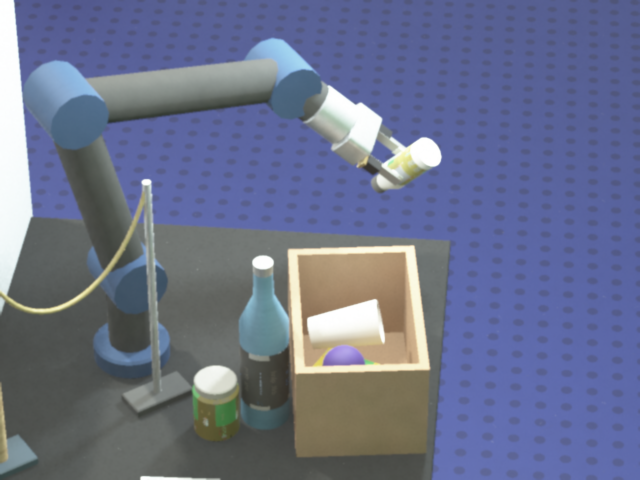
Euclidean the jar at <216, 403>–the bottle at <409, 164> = 0.5 metres
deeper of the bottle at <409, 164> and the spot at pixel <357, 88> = The spot at pixel <357, 88>
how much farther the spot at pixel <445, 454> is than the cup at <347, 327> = 0.9 metres
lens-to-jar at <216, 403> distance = 3.7 metres
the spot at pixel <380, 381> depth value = 3.6 metres
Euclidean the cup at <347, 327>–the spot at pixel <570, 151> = 1.8 metres
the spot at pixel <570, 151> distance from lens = 5.5 metres
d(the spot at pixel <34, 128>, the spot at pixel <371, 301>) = 2.0 metres
